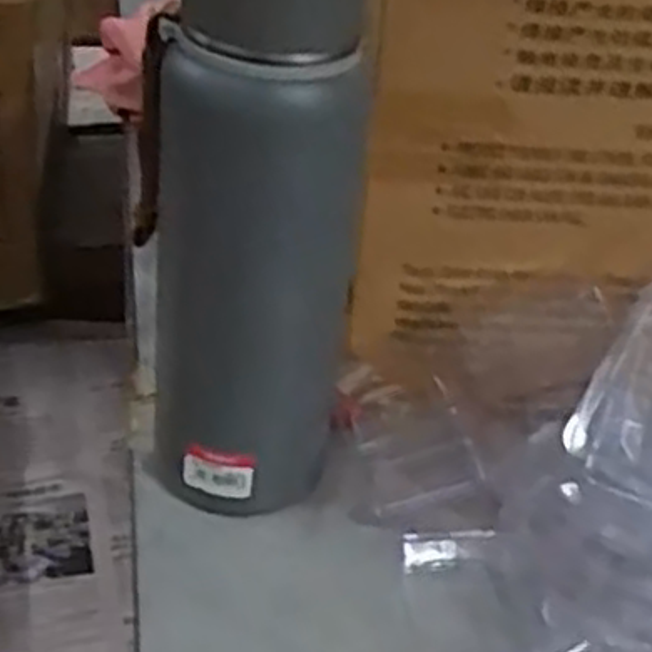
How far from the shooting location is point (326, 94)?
43.7 centimetres

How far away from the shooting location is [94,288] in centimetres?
132.6

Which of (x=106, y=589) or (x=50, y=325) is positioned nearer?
(x=106, y=589)

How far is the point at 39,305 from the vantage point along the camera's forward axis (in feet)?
4.042

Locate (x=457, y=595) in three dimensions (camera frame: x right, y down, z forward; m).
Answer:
(0.058, 0.119, 0.502)

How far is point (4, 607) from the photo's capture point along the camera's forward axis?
0.930 meters

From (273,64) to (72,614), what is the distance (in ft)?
2.150

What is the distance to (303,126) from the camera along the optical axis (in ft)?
1.464

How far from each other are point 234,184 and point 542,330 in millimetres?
202

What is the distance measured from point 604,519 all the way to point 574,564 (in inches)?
0.94

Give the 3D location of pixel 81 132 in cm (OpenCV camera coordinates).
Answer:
(-34.9, -27.5, 162.3)

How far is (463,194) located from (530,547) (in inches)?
6.68

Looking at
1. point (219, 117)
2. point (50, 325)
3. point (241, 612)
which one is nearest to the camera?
point (219, 117)

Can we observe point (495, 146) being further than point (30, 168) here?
No

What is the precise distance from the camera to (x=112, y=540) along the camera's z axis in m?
1.007

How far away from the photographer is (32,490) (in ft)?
3.443

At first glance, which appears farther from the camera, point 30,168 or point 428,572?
point 30,168

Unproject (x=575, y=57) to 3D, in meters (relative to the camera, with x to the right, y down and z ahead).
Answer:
(0.112, -0.121, 0.512)

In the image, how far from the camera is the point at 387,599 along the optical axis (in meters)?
0.503

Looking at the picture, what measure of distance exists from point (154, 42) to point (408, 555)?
0.814ft

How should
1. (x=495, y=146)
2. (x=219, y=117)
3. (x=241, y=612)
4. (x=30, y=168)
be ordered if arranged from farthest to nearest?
1. (x=30, y=168)
2. (x=495, y=146)
3. (x=241, y=612)
4. (x=219, y=117)

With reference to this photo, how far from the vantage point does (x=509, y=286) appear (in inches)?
22.86

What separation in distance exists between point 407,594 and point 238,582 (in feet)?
0.246
